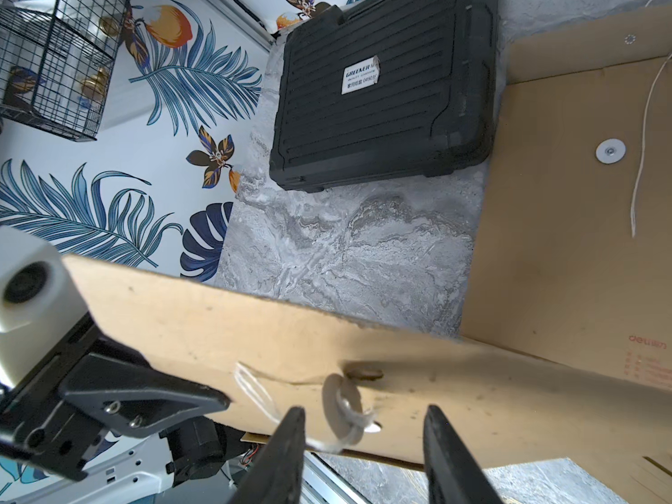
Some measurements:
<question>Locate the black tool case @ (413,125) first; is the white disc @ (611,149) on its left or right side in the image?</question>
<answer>right</answer>
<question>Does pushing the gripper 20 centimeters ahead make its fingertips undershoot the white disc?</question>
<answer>yes</answer>
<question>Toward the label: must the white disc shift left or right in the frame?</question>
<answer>left</answer>
